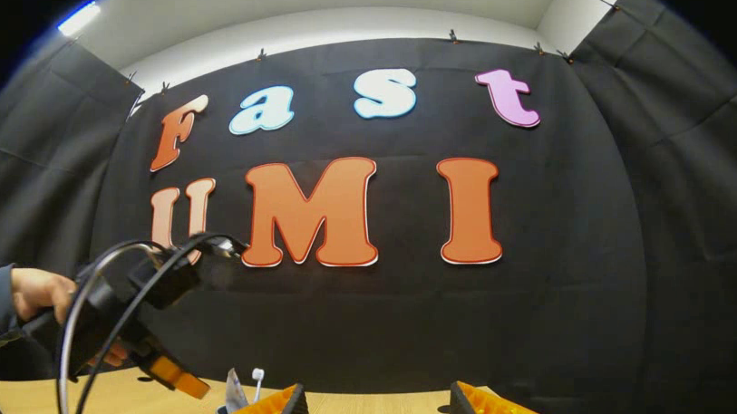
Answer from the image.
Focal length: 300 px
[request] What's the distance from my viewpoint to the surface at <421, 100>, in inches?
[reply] 32.2in
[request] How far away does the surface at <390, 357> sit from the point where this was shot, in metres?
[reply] 0.612m
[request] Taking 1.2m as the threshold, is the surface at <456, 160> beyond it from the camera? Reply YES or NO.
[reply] NO
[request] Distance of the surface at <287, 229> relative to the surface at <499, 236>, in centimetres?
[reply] 53.3cm
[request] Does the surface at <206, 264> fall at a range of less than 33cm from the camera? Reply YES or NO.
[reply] NO
